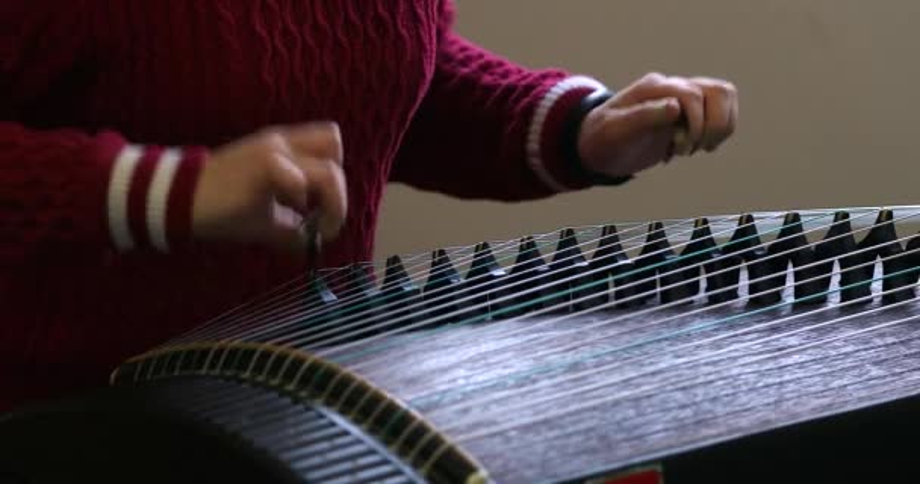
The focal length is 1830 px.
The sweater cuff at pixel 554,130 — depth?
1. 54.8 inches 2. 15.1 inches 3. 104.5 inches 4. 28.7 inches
1.
